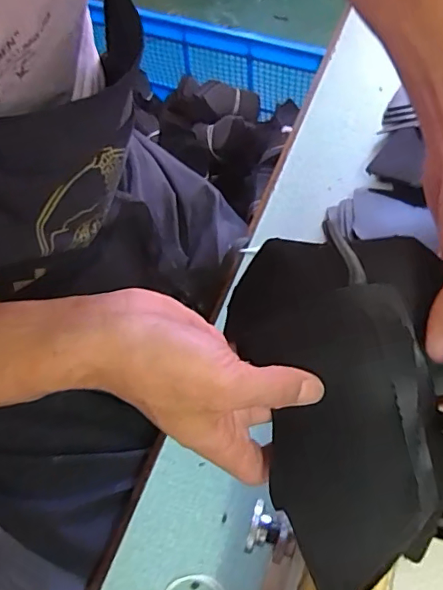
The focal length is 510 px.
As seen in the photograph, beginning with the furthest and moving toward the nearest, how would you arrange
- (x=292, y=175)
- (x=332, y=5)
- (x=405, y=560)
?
1. (x=332, y=5)
2. (x=292, y=175)
3. (x=405, y=560)

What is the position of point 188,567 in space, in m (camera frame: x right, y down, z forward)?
(-0.024, 0.206, 0.404)

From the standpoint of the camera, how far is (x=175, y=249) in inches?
19.67

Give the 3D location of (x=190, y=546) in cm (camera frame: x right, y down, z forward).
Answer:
(-2.3, 19.4, 41.1)

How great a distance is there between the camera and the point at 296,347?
0.975ft

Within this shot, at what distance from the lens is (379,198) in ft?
1.69

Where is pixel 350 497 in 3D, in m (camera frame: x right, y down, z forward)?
(0.068, 0.105, 0.270)

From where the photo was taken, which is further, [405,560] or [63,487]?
[63,487]

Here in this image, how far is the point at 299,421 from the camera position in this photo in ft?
0.94

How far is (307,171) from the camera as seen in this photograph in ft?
1.83

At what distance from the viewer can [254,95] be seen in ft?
3.75

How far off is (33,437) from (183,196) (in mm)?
257

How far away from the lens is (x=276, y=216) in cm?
53.3

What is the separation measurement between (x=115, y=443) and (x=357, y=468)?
261 mm

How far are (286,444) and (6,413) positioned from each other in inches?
10.50

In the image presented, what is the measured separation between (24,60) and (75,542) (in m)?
0.38

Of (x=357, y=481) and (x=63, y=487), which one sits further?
(x=63, y=487)

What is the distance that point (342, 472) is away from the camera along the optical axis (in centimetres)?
27.5

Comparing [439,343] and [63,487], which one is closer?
[439,343]

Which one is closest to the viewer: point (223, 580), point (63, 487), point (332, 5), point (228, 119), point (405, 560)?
point (405, 560)

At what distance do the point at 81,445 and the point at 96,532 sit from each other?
0.07 metres

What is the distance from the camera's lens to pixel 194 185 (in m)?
0.52

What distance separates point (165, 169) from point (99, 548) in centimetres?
34.6
